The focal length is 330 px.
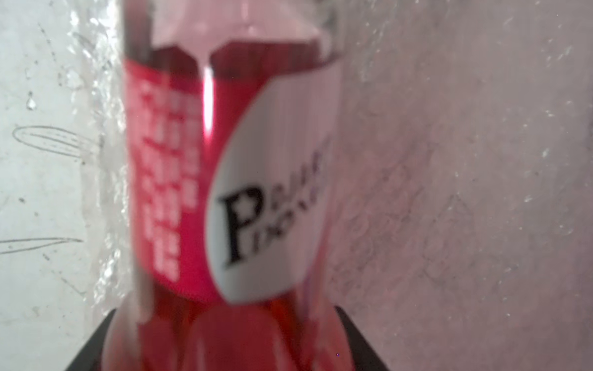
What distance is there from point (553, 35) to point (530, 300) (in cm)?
11.7

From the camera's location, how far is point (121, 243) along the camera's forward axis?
11.1 centimetres

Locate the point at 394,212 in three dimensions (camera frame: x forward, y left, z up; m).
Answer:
(0.147, -0.037, -0.009)

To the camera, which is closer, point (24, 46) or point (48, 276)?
point (24, 46)

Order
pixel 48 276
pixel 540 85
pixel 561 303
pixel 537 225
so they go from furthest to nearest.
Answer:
pixel 561 303 → pixel 537 225 → pixel 540 85 → pixel 48 276

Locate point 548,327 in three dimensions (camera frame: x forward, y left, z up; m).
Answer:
(0.209, -0.121, -0.063)

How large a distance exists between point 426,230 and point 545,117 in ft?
0.201

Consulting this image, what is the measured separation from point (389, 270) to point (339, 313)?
0.196 ft

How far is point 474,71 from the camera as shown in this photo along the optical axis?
13.3 centimetres

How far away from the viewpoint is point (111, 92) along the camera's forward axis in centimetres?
9.1

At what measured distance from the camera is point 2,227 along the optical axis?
3.70 inches

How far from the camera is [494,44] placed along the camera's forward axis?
0.132m

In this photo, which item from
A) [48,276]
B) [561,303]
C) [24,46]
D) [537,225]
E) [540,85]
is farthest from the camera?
[561,303]

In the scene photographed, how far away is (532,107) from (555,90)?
0.011 m

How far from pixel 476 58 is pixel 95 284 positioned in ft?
0.513

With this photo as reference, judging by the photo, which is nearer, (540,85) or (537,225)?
(540,85)

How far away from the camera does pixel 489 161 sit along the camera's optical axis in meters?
0.153

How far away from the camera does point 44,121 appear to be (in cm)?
8.7

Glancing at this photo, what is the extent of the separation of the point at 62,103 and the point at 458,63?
13.4cm

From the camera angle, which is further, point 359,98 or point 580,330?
point 580,330

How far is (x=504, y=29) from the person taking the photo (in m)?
0.131

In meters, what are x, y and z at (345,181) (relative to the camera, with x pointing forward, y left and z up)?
(0.133, -0.017, 0.002)

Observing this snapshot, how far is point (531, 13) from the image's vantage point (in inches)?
5.21
